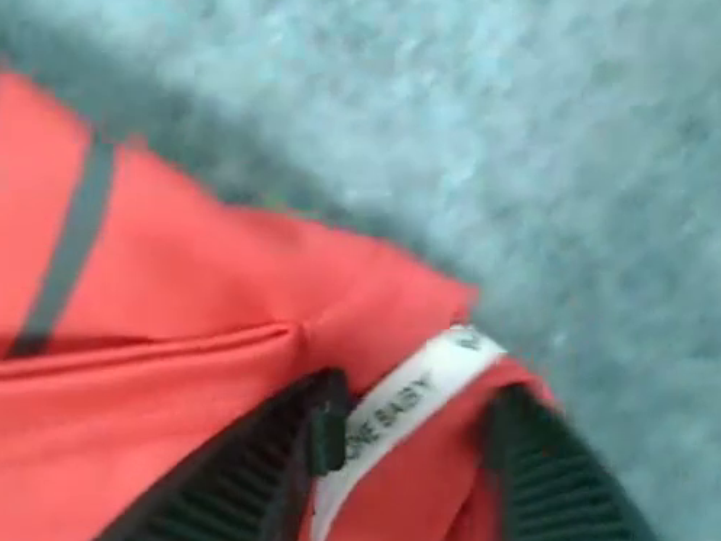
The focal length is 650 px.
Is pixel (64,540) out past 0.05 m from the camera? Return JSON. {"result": true}
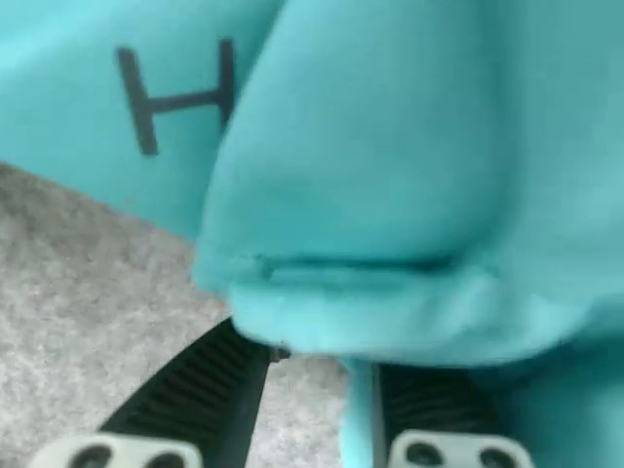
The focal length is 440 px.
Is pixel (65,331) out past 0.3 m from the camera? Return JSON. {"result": false}
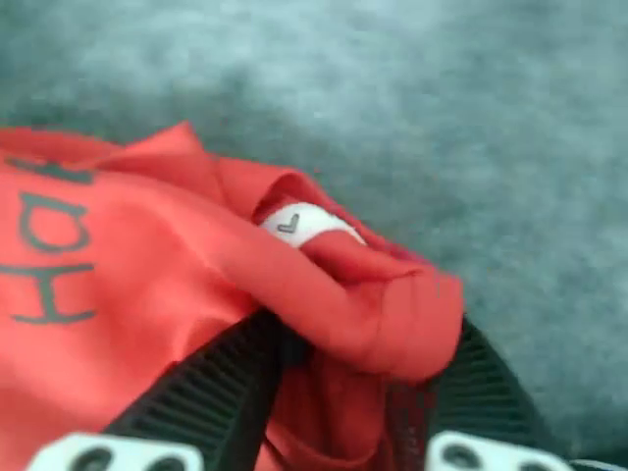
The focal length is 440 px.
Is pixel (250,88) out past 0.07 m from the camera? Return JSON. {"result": true}
